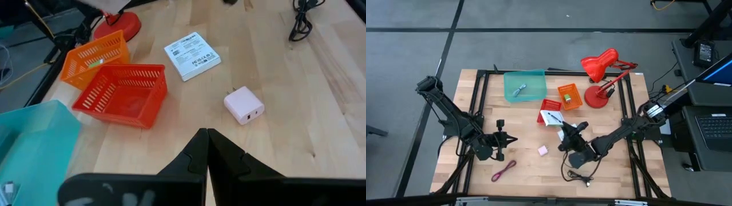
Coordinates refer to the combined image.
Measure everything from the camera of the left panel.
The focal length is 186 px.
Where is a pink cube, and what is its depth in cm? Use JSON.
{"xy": [243, 105], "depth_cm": 27.4}
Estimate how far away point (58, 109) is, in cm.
33.0
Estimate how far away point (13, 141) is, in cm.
40.6
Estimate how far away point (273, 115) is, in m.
0.278
